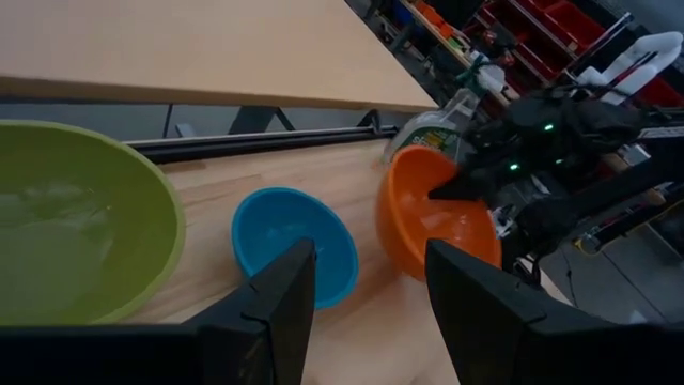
(1) Which has the lower depth value, point (456, 335) or point (632, 27)? Answer in a sentence.
Solution: The closer one is point (456, 335).
(2) Which has the lower depth value, point (655, 245) or point (219, 104)? Answer in a sentence.
Solution: The closer one is point (219, 104).
(3) Which has the lower depth value, point (56, 195) or point (609, 308)? Answer in a sentence.
Solution: The closer one is point (56, 195).
(4) please estimate depth for point (252, 298)
Tell me briefly.
Solution: Roughly 6.7 centimetres.
